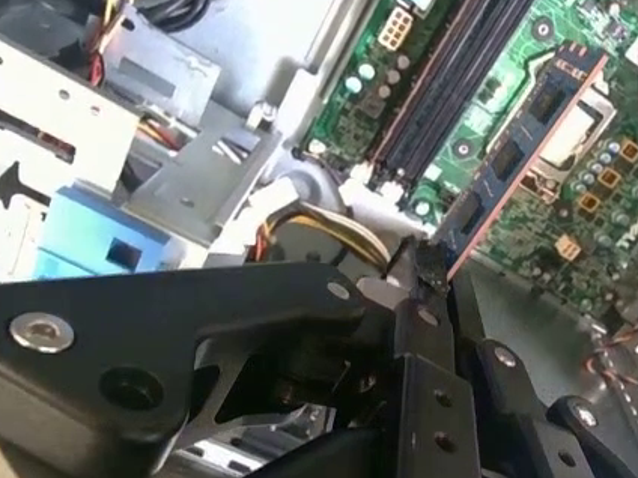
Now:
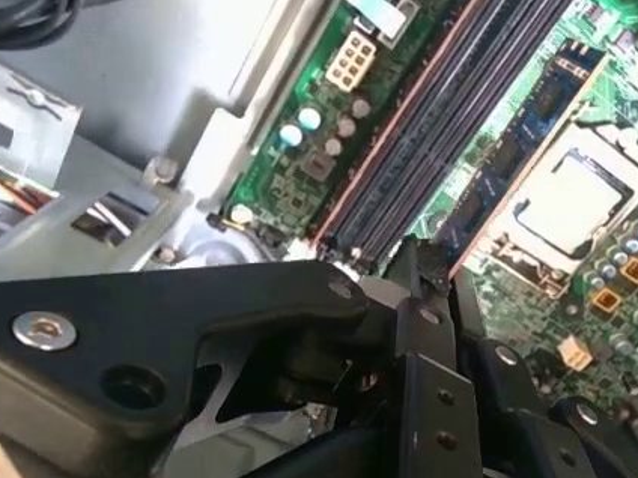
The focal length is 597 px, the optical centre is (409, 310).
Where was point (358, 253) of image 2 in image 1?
[402, 172]
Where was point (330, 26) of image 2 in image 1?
[379, 4]
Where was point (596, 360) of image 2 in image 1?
[584, 252]
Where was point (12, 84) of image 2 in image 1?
[177, 54]
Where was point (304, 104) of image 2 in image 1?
[362, 61]
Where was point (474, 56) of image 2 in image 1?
[481, 21]
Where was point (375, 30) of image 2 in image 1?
[412, 5]
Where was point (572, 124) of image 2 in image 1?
[554, 68]
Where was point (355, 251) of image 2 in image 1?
[400, 171]
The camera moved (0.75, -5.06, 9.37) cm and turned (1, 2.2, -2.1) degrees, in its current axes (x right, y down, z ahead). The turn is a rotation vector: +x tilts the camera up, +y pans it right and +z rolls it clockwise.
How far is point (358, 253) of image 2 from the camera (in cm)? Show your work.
Match in image 1: (402, 172)
Lens distortion: small
With the camera's turn undone = (402, 172) rotated by (-1, -2.2, 2.1) degrees = (384, 182)
Disparity in y = 182 - 253 = -71 px
Pixels from centre = 182 - 310 = -128 px
Depth = (focal length * move down - pixels from centre * move ahead) / disparity = (597 * (-5.06) - (-128) * 9.37) / (-71) = (-3020.82 - (-1199.36)) / (-71) = -1821.46 / (-71) = 25.7 cm
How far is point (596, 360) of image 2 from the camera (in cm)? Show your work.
Match in image 1: (584, 252)
Lens distortion: small
With the camera's turn undone = (584, 252) rotated by (-1, -2.2, 2.1) degrees = (561, 269)
Disparity in y = 269 - 360 = -91 px
Pixels from centre = 269 - 310 = -41 px
Depth = (focal length * move down - pixels from centre * move ahead) / disparity = (597 * (-5.06) - (-41) * 9.37) / (-91) = (-3020.82 - (-384.17)) / (-91) = -2636.65 / (-91) = 29.0 cm
